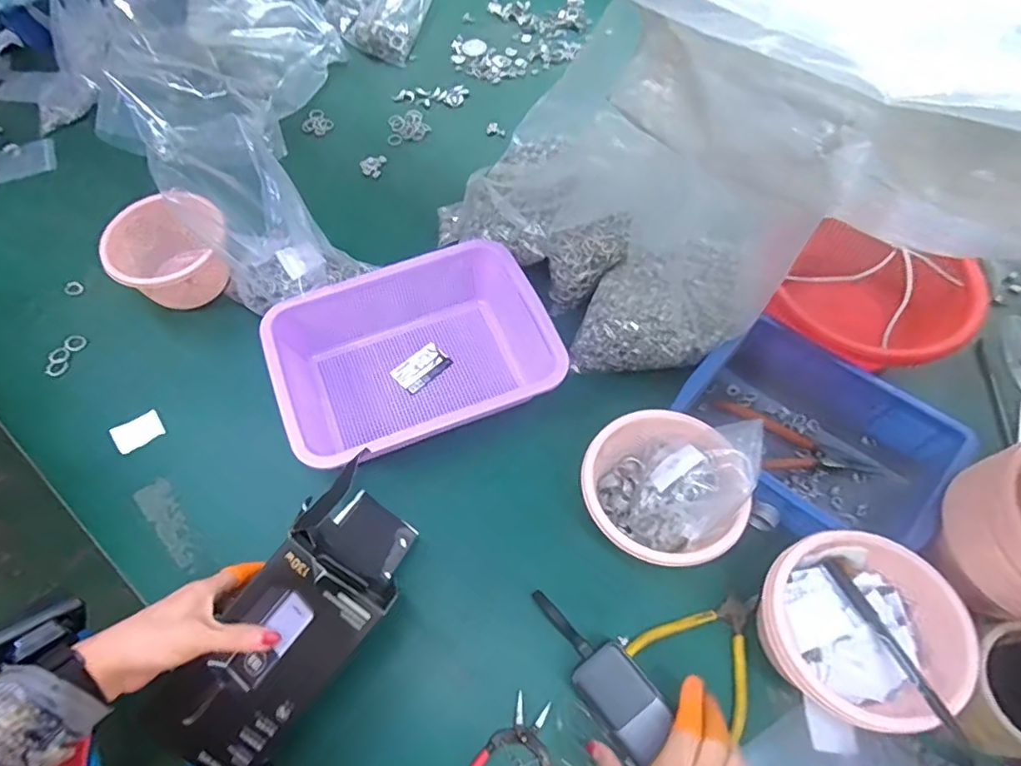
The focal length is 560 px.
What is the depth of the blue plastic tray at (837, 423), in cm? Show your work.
Edge pixels: (684, 382), (937, 523)
True size: about 30.8 cm
Size in the image = sqrt((937 - 684)^2 + (523 - 382)^2) = 290 px
Depth = focal length * true size / size in the image = 560 * 30.8 / 290 = 59.5 cm
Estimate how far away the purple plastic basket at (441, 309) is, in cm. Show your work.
Edge pixels: (276, 402), (546, 309)
True size: about 33.5 cm
Size in the image = sqrt((546 - 276)^2 + (402 - 309)^2) = 286 px
Depth = focal length * true size / size in the image = 560 * 33.5 / 286 = 65.6 cm
